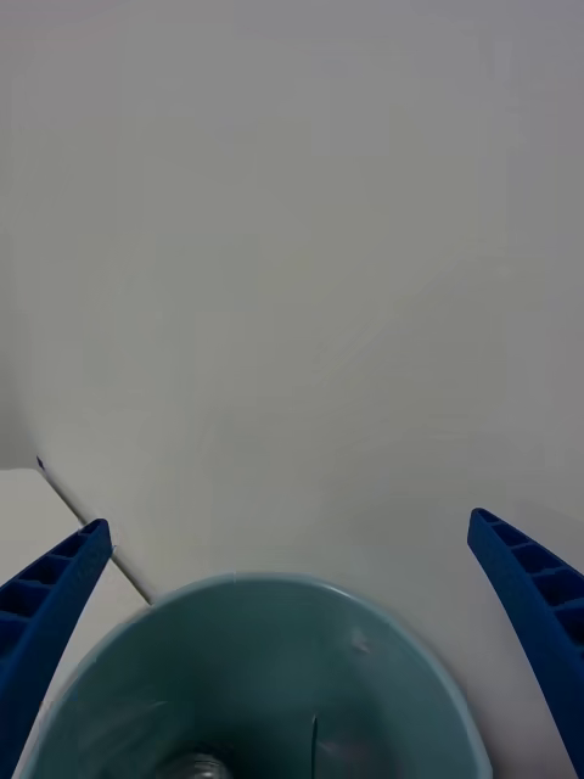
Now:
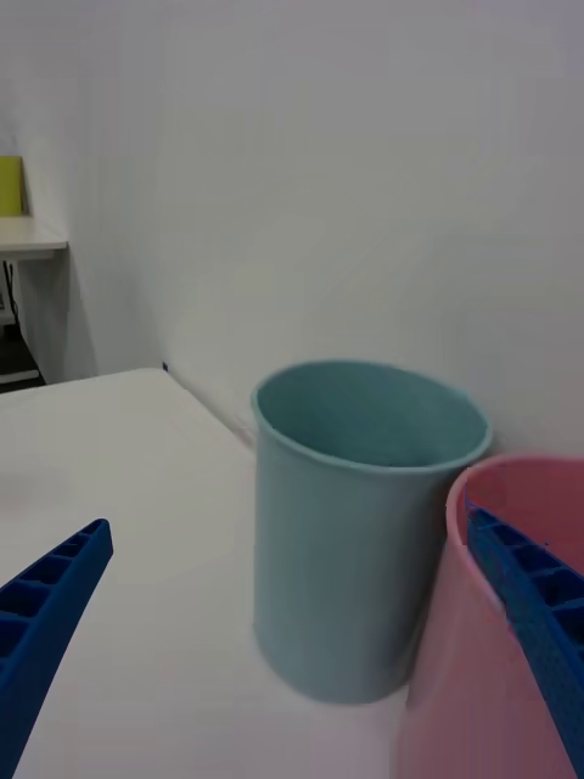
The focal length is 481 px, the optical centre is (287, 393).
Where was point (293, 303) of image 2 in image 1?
[164, 432]
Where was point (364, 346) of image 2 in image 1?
[264, 519]
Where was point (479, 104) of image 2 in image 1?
[406, 166]
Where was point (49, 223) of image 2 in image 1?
out of view
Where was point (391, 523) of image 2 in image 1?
out of view
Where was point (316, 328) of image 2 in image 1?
[198, 473]
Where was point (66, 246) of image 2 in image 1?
out of view
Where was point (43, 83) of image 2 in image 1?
out of view
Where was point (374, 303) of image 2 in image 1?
[269, 464]
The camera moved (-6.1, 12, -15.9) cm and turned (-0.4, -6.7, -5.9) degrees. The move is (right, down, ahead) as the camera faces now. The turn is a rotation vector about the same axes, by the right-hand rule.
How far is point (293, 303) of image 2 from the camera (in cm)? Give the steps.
Match in image 1: (164, 432)
Lens distortion: small
Without the rotation = (164, 432) rotated by (0.4, 6.7, 5.9) degrees = (219, 418)
Shift in y = 418 − 303 = 115 px
Pixels from centre = 418 − 393 = 25 px
Depth = (focal length × move down − pixels from centre × move ahead) / shift = (481 × 12 − 25 × (-15.9)) / 115 = (5772 − (-397.5)) / 115 = 6169.5 / 115 = 53.6 cm
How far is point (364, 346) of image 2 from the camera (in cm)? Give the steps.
Match in image 1: (264, 519)
Lens distortion: small
Without the rotation = (264, 519) rotated by (0.4, 6.7, 5.9) degrees = (308, 515)
Shift in y = 515 − 346 = 169 px
Pixels from centre = 515 − 393 = 122 px
Depth = (focal length × move down − pixels from centre × move ahead) / shift = (481 × 12 − 122 × (-15.9)) / 169 = (5772 − (-1939.8)) / 169 = 7711.8 / 169 = 45.6 cm
